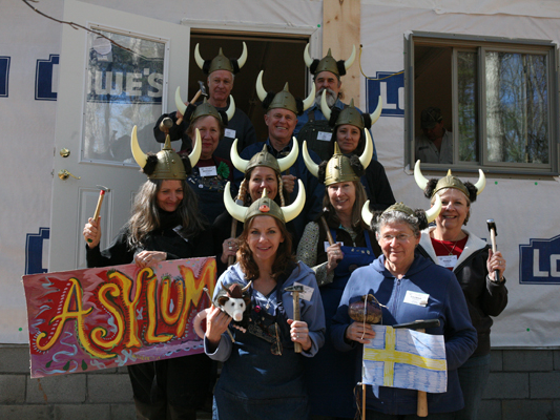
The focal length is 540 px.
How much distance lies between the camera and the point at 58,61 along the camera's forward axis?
4978mm

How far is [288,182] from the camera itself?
375cm

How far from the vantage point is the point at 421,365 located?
2.60 meters

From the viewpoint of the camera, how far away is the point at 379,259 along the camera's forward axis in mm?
2839

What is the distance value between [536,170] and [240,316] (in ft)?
13.3

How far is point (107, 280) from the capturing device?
3.21m

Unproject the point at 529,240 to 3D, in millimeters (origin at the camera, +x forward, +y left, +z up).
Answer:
(5193, -2405, -299)

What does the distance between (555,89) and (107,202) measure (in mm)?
4515

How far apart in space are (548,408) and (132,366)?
380 cm

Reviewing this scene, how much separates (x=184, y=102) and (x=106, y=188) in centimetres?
99

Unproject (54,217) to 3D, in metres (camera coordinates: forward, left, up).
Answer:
(4.30, 1.82, -0.06)

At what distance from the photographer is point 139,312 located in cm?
324

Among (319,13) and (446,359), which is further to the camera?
(319,13)

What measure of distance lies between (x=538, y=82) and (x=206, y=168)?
3674 millimetres

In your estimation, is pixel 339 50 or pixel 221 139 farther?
pixel 339 50

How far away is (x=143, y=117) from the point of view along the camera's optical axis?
15.9ft

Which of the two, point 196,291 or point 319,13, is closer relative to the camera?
point 196,291

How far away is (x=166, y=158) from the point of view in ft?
11.5

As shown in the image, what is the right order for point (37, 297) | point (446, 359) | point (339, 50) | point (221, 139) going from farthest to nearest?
1. point (339, 50)
2. point (221, 139)
3. point (37, 297)
4. point (446, 359)

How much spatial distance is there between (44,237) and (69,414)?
1539 mm

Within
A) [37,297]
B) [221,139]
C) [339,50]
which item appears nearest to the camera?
[37,297]

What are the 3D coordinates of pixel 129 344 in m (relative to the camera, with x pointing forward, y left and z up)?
(3.21, 0.90, -0.81)

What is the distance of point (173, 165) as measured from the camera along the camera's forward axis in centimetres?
350
